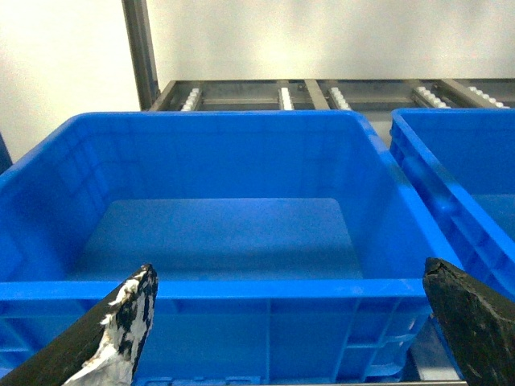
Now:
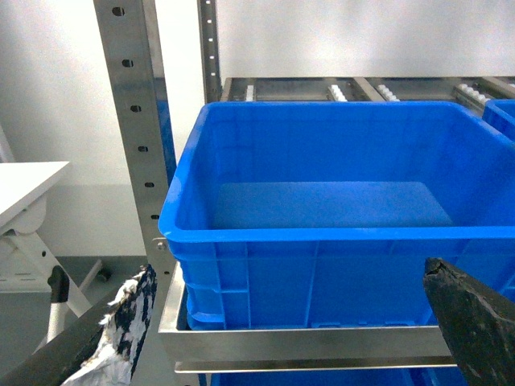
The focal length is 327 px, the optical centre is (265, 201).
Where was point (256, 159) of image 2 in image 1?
[145, 174]
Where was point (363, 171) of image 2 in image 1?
[267, 187]
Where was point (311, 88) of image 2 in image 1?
[261, 91]
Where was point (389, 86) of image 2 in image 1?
[343, 89]
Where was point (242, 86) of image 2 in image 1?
[187, 89]
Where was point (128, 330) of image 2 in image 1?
on the gripper
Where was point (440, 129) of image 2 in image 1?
[345, 141]
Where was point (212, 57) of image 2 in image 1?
[142, 60]
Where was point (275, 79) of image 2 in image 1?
[222, 82]
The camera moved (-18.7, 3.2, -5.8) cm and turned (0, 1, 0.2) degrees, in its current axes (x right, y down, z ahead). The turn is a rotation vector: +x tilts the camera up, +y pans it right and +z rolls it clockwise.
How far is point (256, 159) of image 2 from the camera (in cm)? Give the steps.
Match in image 1: (145, 174)
Lens distortion: small
Without the rotation = (145, 174) rotated by (0, -1, -0.2) degrees = (138, 174)
Disparity in x = 138 - 256 = -118 px
Pixels from centre = 138 - 265 = -127 px
Depth = (focal length * move right - pixels from centre * move ahead) / disparity = (327 * (-18.7) - (-127) * (-5.8)) / (-118) = (-6114.9 - 736.6) / (-118) = -6851.5 / (-118) = 58.1 cm
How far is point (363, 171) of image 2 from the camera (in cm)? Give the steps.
Match in image 1: (267, 187)
Lens distortion: small
Without the rotation = (267, 187) rotated by (0, -1, -0.2) degrees = (261, 187)
Disparity in x = 261 - 363 = -102 px
Pixels from centre = 261 - 265 = -4 px
Depth = (focal length * move right - pixels from centre * move ahead) / disparity = (327 * (-18.7) - (-4) * (-5.8)) / (-102) = (-6114.9 - 23.2) / (-102) = -6138.1 / (-102) = 60.2 cm
